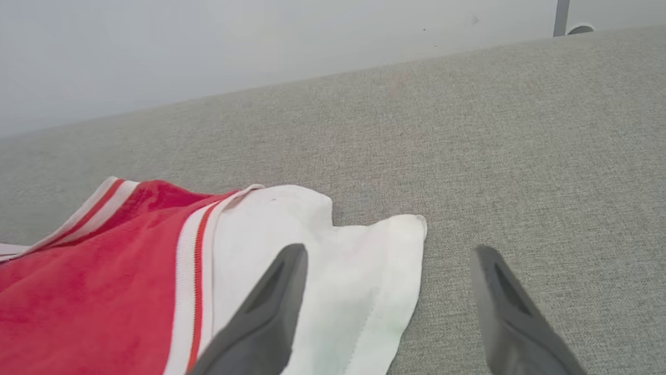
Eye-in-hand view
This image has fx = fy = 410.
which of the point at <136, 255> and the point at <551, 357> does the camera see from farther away point at <136, 255>
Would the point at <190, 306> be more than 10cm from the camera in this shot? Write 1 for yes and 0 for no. 1
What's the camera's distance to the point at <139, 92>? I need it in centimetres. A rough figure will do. 58
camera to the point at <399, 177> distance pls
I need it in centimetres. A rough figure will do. 24
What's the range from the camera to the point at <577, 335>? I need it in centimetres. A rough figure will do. 16
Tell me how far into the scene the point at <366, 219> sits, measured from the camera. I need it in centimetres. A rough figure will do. 23
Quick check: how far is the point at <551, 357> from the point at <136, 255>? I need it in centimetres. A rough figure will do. 21
